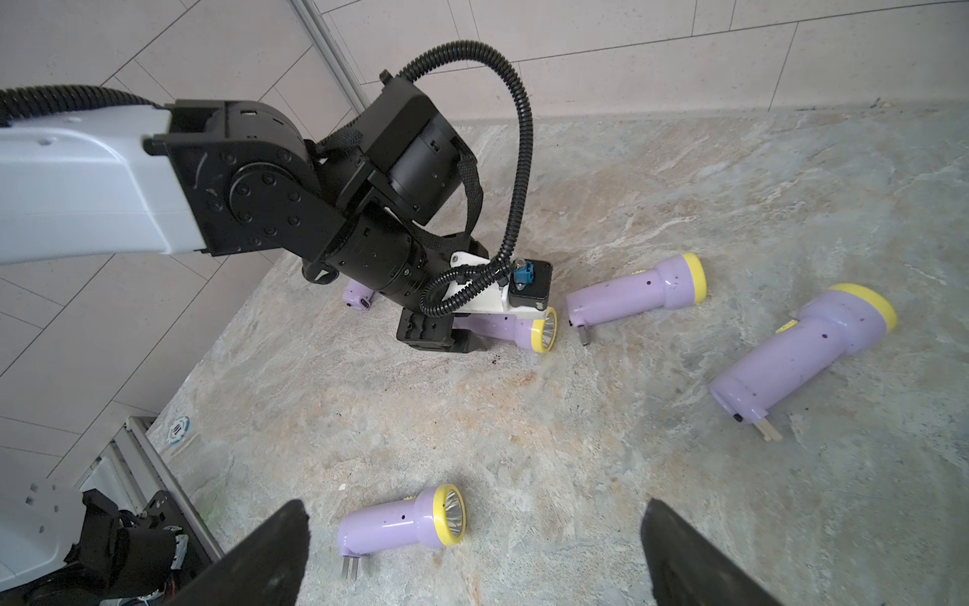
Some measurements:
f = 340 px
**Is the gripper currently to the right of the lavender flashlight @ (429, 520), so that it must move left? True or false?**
True.

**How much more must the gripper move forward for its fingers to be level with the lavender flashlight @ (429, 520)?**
128 mm.

